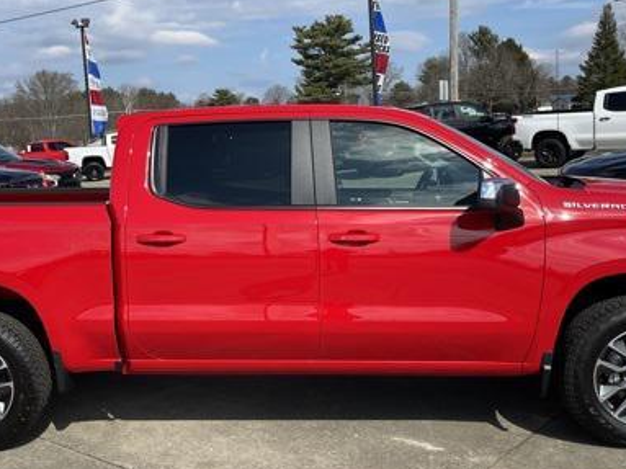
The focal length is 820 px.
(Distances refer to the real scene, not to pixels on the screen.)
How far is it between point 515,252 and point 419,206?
527 millimetres

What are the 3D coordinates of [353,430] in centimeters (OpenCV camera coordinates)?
(23, 110, 457)

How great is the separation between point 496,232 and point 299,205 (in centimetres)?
99

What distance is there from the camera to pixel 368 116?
14.2 feet

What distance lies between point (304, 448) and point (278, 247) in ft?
3.62

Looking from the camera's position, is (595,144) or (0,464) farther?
(595,144)

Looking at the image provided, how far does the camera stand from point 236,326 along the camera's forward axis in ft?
13.8

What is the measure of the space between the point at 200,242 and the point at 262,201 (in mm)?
388

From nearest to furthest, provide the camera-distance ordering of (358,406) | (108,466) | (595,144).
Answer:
1. (108,466)
2. (358,406)
3. (595,144)

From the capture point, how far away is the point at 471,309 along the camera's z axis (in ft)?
13.7

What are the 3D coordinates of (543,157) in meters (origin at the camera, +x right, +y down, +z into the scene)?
(5.86, -1.95, 21.22)

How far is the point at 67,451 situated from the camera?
14.4 feet

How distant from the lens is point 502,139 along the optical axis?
22.3m

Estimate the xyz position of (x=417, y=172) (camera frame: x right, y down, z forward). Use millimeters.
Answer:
(536, -318, 4252)

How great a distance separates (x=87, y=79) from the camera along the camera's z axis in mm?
28376

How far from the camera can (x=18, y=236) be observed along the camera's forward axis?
13.8 feet

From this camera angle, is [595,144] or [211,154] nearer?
[211,154]

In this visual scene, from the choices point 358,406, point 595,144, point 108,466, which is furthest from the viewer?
point 595,144

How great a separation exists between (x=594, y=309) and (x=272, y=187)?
176cm

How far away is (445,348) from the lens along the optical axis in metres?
4.23

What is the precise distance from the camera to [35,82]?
181 feet

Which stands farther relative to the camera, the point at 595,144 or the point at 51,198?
the point at 595,144

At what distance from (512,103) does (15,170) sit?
4178cm
